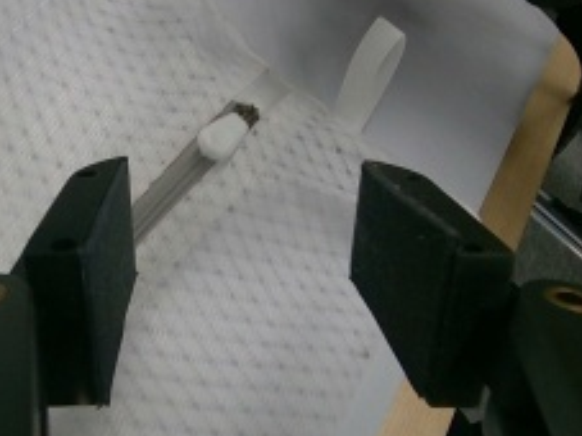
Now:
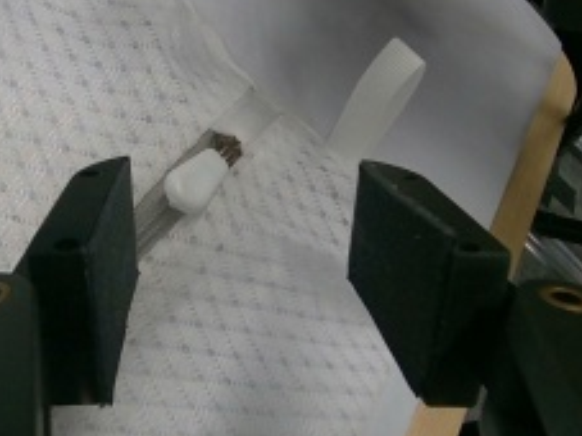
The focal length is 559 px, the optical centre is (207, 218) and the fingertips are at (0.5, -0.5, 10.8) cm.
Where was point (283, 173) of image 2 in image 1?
[294, 133]
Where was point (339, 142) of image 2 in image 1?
[342, 110]
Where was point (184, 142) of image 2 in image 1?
[212, 109]
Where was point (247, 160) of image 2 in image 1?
[264, 122]
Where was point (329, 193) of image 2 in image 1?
[334, 150]
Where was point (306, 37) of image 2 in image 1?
[315, 30]
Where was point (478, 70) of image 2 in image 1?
[474, 54]
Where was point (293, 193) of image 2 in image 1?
[304, 149]
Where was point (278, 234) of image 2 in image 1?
[291, 180]
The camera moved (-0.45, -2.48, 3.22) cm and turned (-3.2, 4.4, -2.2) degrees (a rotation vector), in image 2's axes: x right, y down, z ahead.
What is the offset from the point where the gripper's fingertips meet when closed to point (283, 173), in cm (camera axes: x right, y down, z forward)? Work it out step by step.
Same point in image 1: (294, 133)
Lens distortion: small
With the camera's turn undone = (294, 133) rotated by (3.2, -4.4, 2.2) degrees = (255, 104)
Shift in y = 104 - 173 = -69 px
Pixels from centre = 104 - 218 = -114 px
Depth = (focal length × move down - pixels from centre × move ahead) / shift = (559 × (-2.48) - (-114) × 3.22) / (-69) = (-1386.32 - (-367.08)) / (-69) = -1019.24 / (-69) = 14.8 cm
Right of the camera = (x - centre x) × depth / focal length = (283 - 207) × 14.8 / 559 = 2.0 cm
Down from the camera = (y - centre y) × depth / focal length = (173 - 218) × 14.8 / 559 = -1.2 cm
From the fingertips = (right, down, depth) - fingertips = (2.0, -1.2, 14.8) - (0.5, -0.5, 10.8) = (1.5, -0.7, 4.0) cm
Between the fingers? no
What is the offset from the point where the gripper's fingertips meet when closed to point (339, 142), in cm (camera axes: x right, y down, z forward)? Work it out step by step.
Same point in image 1: (342, 110)
Lens distortion: small
With the camera's turn undone = (342, 110) rotated by (3.2, -4.4, 2.2) degrees = (303, 84)
Shift in y = 84 - 142 = -58 px
Pixels from centre = 84 - 218 = -134 px
Depth = (focal length × move down - pixels from centre × move ahead) / shift = (559 × (-2.48) - (-134) × 3.22) / (-58) = (-1386.32 - (-431.48)) / (-58) = -954.84 / (-58) = 16.5 cm
Right of the camera = (x - centre x) × depth / focal length = (339 - 207) × 16.5 / 559 = 3.9 cm
Down from the camera = (y - centre y) × depth / focal length = (142 - 218) × 16.5 / 559 = -2.2 cm
From the fingertips = (right, down, depth) - fingertips = (3.9, -2.2, 16.5) - (0.5, -0.5, 10.8) = (3.4, -1.7, 5.7) cm
Between the fingers? no
